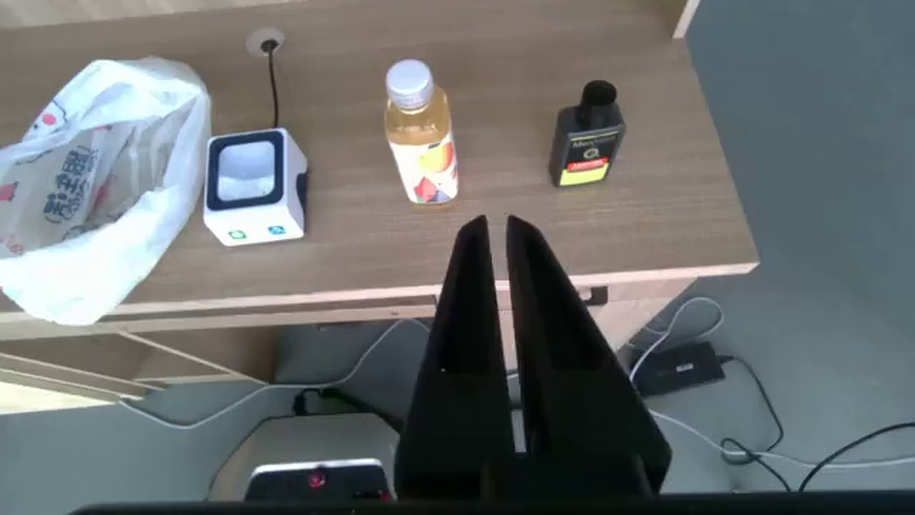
**would the white cap at (411, 86) be more than 60 millimetres across**
No

**Exceeds 20 millimetres in width: the bottle at (418, 115)?**
Yes

**Tell me how far into the scene the white cap at (411, 86) sits, measured from the camera. (Unit: mm)**
389 millimetres

**Check which of the bottle at (418, 115) and the bag at (103, 166) is farther from the camera.**
The bag

